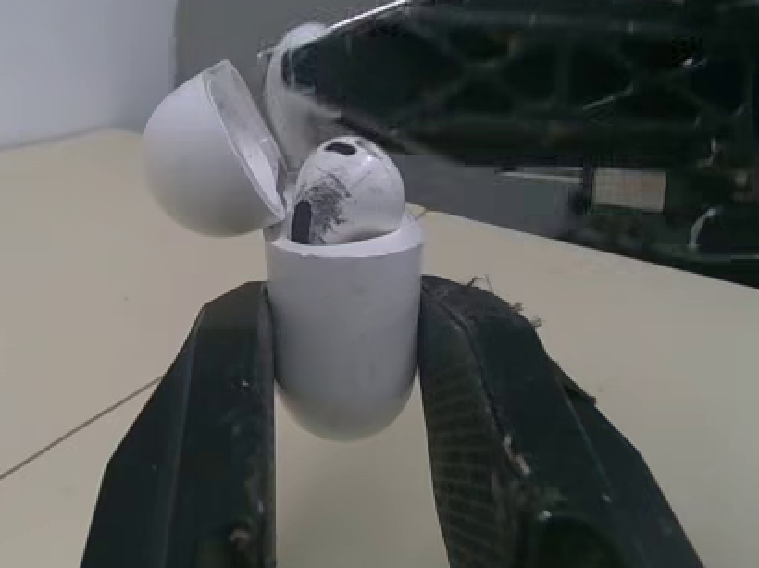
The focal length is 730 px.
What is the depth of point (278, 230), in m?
0.089
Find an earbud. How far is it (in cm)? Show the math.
Position in the image: (350, 197)
Edges: (295, 190), (402, 190)
Size in pixels = 402 − 295 = 107 px
Physical size ≈ 1.3 cm
Depth = focal length × physical size ÷ size in pixels = 730 × 1.3 ÷ 107 = 8.9 cm
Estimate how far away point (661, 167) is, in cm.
11.9
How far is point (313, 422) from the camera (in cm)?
9.0
